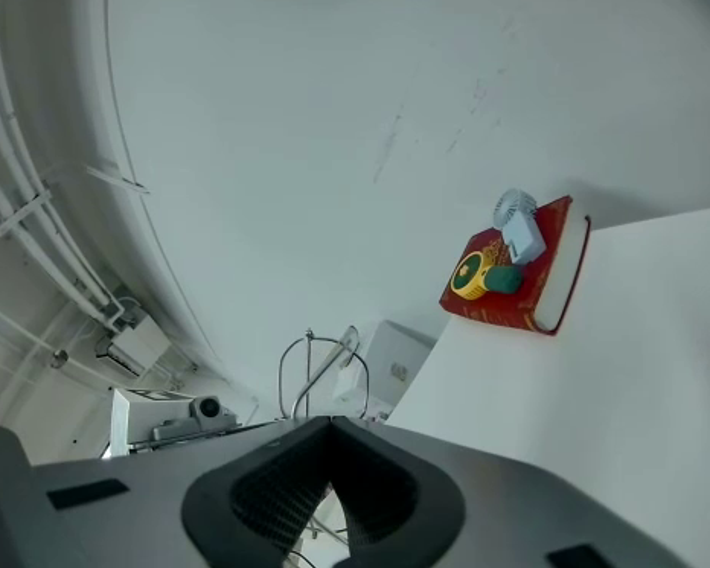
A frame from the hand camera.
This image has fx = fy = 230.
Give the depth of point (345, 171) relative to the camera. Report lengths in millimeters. 568 mm
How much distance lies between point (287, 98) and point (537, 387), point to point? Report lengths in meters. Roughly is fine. 0.76 m
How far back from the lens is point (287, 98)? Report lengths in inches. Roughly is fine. 19 in
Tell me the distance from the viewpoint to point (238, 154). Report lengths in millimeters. 601 mm
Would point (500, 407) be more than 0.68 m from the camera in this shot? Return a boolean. false
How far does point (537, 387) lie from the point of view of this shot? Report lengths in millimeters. 255 mm
